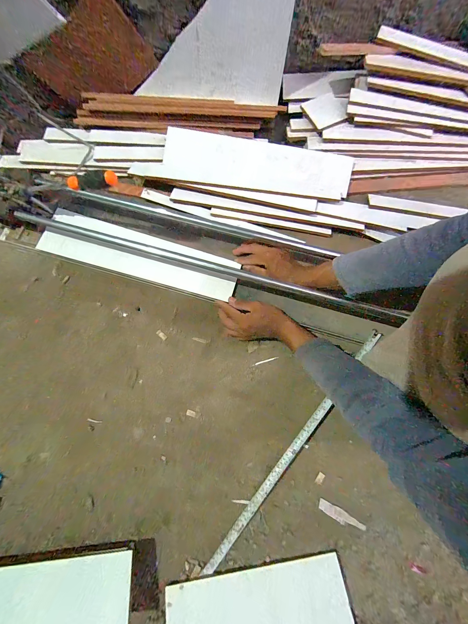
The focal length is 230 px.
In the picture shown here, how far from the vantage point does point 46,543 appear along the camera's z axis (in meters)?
0.437

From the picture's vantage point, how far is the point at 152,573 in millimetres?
438

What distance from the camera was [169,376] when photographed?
52.5cm

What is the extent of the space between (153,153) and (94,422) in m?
0.704

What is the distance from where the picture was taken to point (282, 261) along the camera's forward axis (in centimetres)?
48.7

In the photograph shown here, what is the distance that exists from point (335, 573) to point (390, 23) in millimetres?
1203

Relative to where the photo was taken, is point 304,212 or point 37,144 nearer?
point 304,212

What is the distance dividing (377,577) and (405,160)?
944mm

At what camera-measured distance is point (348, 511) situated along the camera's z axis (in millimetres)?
457

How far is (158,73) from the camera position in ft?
2.078

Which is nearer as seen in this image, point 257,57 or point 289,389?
point 289,389

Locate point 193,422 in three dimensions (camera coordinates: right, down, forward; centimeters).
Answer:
(-8.8, 24.1, 50.6)

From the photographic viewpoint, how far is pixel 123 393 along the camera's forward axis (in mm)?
526

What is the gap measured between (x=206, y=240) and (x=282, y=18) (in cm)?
54.6

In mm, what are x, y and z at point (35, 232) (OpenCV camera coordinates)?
(-519, -209, 608)

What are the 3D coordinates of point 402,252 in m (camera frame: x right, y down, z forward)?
(0.259, -0.091, 0.357)

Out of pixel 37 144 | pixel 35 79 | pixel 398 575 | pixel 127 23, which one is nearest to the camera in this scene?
pixel 398 575

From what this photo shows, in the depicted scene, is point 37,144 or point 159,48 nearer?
point 159,48

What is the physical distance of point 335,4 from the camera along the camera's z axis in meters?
0.530

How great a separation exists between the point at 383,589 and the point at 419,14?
1.239 meters

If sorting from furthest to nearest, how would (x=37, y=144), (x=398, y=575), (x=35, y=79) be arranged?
1. (x=37, y=144)
2. (x=35, y=79)
3. (x=398, y=575)

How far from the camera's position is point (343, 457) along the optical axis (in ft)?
1.577

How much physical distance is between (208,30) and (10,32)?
44.4 cm
